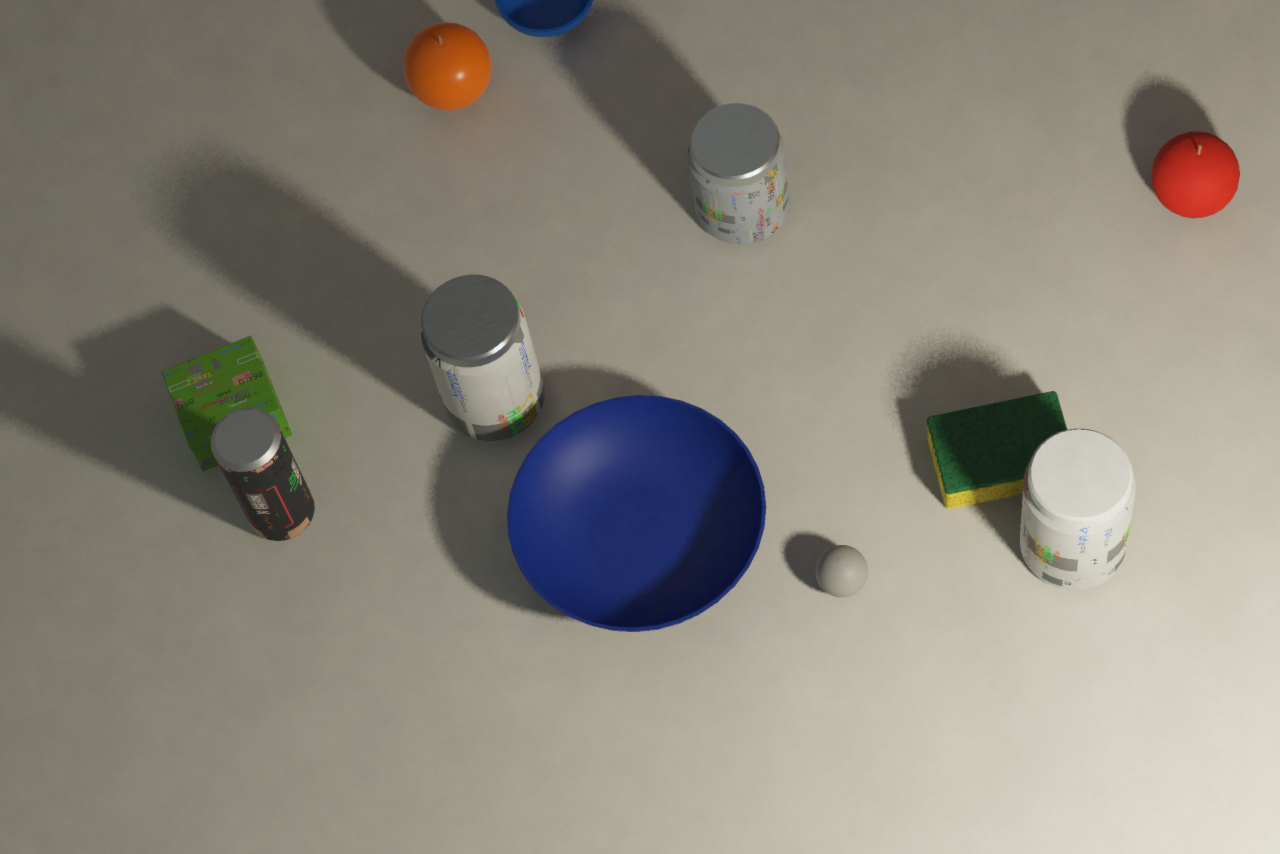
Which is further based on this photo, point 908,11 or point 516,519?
point 908,11

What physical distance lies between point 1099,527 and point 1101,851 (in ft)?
0.765

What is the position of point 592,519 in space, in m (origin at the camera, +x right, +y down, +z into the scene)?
(-0.037, 0.072, 2.127)

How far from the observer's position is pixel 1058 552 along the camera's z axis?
2006mm

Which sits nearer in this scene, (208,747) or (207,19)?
(208,747)

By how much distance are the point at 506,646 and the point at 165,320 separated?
41.6 centimetres

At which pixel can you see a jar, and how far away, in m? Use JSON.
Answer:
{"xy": [482, 357], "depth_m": 2.051}

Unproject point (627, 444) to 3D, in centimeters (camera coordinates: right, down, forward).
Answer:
(-1.0, 1.4, 213.9)

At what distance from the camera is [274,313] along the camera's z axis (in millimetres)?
2243

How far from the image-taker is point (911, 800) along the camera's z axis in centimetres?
200.3

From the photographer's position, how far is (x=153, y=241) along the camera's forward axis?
2286 mm

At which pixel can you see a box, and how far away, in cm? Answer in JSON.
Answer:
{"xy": [220, 393], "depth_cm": 216.1}

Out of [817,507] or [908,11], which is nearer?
[817,507]

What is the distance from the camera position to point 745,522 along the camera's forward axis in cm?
209.1

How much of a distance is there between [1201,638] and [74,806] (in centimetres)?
85.4

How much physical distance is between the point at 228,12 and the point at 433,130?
228 millimetres

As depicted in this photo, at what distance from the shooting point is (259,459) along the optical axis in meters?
2.032

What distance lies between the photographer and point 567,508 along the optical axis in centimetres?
212.7

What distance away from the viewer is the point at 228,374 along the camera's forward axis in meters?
2.168
